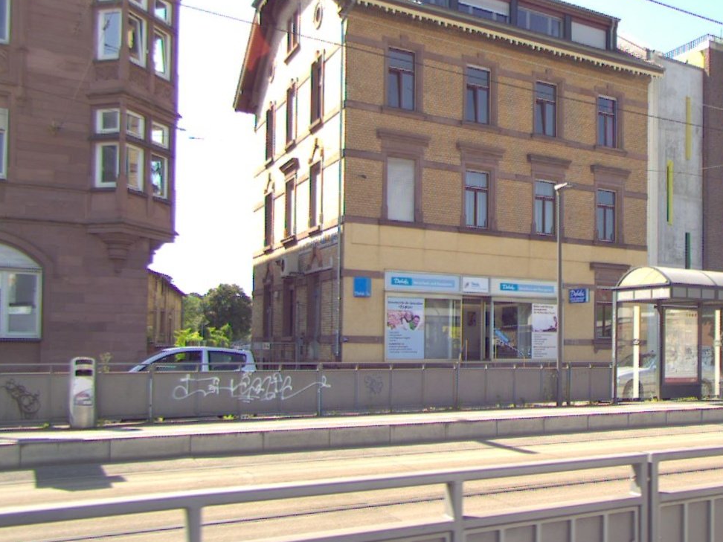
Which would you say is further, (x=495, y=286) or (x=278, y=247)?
(x=278, y=247)

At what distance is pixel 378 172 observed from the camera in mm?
25115

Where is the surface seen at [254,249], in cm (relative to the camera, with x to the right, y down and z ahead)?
(-475, -92, 3484)

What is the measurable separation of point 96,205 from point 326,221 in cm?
727

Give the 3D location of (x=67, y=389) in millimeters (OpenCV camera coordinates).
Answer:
(-4304, 1711, 11614)

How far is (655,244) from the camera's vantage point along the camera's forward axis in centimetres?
2974

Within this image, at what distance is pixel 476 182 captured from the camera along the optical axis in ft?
87.7

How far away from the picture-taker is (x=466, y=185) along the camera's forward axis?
2677 centimetres

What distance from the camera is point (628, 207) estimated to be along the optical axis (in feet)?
95.5

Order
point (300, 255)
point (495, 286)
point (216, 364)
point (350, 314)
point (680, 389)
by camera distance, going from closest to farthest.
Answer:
point (216, 364)
point (680, 389)
point (350, 314)
point (495, 286)
point (300, 255)

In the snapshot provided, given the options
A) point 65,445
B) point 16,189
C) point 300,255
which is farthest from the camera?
point 300,255

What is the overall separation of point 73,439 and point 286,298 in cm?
2062

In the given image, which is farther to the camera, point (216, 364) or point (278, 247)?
point (278, 247)

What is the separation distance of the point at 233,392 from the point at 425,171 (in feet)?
47.3

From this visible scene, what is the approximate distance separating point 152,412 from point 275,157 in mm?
20592

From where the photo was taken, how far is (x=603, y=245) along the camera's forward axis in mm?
28428

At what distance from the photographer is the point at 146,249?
22.7 m

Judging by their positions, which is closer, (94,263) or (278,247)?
(94,263)

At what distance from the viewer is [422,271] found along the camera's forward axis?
83.6 ft

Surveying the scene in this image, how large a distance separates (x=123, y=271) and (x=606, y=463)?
53.7 ft

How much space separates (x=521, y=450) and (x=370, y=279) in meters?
14.8

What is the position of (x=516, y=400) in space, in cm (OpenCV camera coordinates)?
(323, 259, 1489)

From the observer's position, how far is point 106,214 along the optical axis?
2125 centimetres
